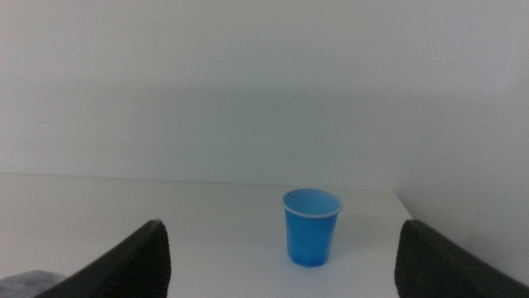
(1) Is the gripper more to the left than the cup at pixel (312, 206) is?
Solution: yes
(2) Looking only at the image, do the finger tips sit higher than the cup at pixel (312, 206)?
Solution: no
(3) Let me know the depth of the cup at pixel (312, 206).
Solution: 46.5 cm
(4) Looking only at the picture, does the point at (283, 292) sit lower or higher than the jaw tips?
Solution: lower
